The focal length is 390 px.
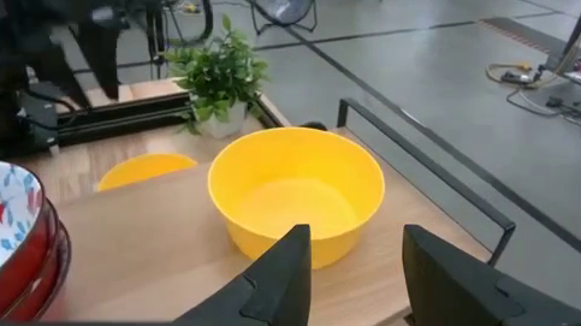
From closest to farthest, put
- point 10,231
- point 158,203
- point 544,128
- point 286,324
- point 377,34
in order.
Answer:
point 286,324 < point 10,231 < point 158,203 < point 544,128 < point 377,34

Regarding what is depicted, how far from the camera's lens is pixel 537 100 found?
8.432 feet

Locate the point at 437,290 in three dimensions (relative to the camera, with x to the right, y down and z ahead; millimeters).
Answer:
(31, 27, 79)

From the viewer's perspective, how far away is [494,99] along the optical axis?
2546 millimetres

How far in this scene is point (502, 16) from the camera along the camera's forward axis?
154.50 inches

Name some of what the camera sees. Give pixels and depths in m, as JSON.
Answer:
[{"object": "small green potted plant", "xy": [220, 72], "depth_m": 0.592}]

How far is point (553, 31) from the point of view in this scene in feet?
11.748

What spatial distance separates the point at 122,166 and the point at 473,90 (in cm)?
263.2

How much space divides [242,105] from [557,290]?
144.7 cm

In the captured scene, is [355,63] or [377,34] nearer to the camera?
[355,63]

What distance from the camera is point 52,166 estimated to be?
0.579 meters

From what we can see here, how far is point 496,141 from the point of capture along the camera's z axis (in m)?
2.159

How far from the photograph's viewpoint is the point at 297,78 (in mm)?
2648

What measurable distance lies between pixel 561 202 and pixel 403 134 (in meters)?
0.833

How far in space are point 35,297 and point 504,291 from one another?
186 millimetres

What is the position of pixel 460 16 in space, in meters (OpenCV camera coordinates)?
(1.738, -1.503, 3.873)

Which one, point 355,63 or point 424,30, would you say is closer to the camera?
point 355,63

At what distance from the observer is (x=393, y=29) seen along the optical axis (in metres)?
3.472
